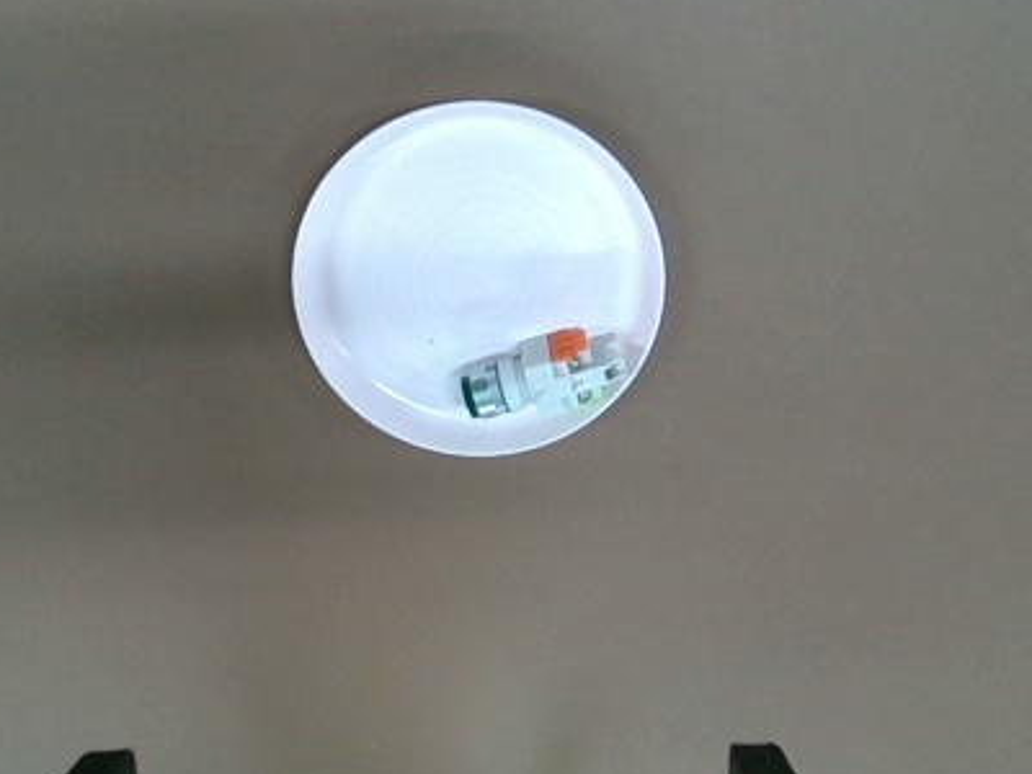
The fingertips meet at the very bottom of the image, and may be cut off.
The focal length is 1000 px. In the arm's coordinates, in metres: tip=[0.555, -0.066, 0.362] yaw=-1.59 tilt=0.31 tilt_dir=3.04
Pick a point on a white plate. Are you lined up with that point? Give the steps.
White plate: pixel (476, 228)
Spot straight below the gripper: (489, 215)
Error right in the picture: about -0.008 m
Error up in the picture: about -0.006 m
Picture right, in the arm's axes = (cos(yaw), sin(yaw)) = (cos(-1.59), sin(-1.59)) = (-0.019, -1.000)
Picture up, in the arm's axes = (-sin(yaw), cos(yaw)) = (1.000, -0.019)
Move = error right * picture right + error up * picture up = -0.008 * (-0.019, -1.000) + (-0.006) * (1.000, -0.019) = (-0.006, 0.008) m
New position = tip + move = (0.555, -0.066) + (-0.006, 0.008) = (0.549, -0.058) m
Length of the move = sqrt((-0.006)^2 + 0.008^2) = 0.010 m
Lined up (within 0.02 m)? 0.010 < 0.02, so yes
